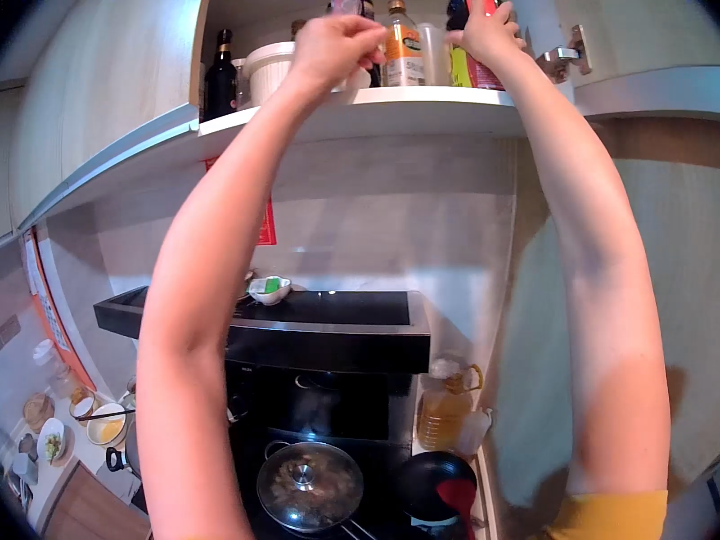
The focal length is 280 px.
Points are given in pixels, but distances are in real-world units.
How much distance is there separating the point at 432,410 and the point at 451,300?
0.298 metres

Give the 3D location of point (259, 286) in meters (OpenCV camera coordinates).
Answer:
(-0.219, 0.035, 0.575)

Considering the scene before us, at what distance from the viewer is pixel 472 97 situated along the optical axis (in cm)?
21.1

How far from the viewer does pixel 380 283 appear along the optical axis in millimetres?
624

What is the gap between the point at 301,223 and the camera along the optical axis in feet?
1.961

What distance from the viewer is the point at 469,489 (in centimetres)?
47.8

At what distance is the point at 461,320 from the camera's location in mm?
626

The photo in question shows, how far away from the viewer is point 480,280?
588mm

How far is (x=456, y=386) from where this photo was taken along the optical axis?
0.573m

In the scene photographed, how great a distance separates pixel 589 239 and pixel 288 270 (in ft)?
1.980

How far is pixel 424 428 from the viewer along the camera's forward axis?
66.5 cm

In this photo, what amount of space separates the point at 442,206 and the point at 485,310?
0.272 m

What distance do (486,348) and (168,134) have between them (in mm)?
777

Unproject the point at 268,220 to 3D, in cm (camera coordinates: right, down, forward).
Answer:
(-20.9, -11.3, 59.9)

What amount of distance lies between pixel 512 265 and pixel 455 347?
250 millimetres

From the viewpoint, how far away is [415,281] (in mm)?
612

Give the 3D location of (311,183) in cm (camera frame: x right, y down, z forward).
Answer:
(-10.4, -18.3, 55.9)
